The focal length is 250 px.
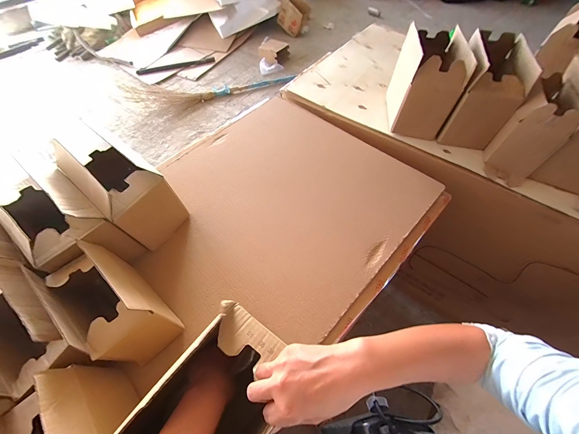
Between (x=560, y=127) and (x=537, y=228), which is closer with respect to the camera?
(x=560, y=127)

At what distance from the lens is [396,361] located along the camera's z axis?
0.26m

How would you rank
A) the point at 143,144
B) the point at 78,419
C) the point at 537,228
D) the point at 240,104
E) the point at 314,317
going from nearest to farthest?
the point at 78,419 → the point at 314,317 → the point at 537,228 → the point at 143,144 → the point at 240,104

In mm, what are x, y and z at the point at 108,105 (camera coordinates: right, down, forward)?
(-1548, -949, 2110)

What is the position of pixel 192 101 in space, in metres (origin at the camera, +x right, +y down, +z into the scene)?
(-0.844, -1.007, 2.158)

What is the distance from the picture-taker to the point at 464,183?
0.74 meters

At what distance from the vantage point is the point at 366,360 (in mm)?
255

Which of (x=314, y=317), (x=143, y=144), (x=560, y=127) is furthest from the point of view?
(x=143, y=144)

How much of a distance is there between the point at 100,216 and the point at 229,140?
1.437 feet

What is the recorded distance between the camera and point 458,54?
68.8 cm

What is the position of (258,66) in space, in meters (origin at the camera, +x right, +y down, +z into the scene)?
(-0.308, -1.522, 2.487)

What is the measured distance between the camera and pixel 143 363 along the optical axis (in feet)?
1.55

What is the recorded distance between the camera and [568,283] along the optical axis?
2.415ft

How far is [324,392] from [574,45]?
1223mm

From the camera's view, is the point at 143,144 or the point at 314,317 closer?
the point at 314,317

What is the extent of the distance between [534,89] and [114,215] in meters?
1.05

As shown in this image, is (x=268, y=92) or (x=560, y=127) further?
(x=268, y=92)

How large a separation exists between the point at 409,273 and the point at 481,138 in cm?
65.7

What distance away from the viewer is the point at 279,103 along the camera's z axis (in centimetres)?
86.5

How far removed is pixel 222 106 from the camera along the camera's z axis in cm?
218.6

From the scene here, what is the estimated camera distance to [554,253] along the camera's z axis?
70.4 centimetres

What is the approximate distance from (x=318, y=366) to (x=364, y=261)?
0.36 m

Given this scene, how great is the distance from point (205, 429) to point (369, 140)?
824 millimetres
